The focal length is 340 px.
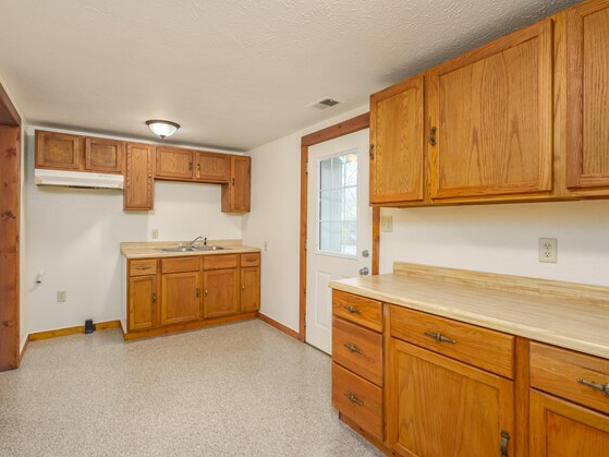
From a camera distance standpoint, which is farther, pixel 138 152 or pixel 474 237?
pixel 138 152

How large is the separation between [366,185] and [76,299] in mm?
3401

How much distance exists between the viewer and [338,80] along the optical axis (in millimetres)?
2346

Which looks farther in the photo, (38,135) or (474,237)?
(38,135)

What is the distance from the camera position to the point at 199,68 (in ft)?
7.14

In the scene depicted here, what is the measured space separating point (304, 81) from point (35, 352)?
137 inches

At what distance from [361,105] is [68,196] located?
3.26m

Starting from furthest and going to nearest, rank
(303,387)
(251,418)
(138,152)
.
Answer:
(138,152) → (303,387) → (251,418)

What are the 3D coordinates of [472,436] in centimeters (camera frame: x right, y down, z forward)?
(70, 87, 141)

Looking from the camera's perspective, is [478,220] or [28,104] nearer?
[478,220]

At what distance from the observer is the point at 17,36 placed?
5.95 ft

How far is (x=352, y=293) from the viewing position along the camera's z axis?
1.99 metres

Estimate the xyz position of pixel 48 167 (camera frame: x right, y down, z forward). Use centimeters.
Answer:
(-256, -61, 337)

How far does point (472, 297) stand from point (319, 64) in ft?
5.34

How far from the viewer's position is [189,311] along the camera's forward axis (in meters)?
3.82

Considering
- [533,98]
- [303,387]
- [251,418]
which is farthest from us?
[303,387]

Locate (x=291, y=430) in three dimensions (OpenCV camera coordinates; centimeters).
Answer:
(-8, 123, 206)

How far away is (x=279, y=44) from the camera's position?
1.88m

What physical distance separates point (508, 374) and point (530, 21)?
166 centimetres

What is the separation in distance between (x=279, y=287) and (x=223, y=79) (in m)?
2.40

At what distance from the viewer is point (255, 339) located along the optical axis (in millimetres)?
3599

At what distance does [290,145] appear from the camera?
381 centimetres

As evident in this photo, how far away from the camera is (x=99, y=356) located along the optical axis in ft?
10.3
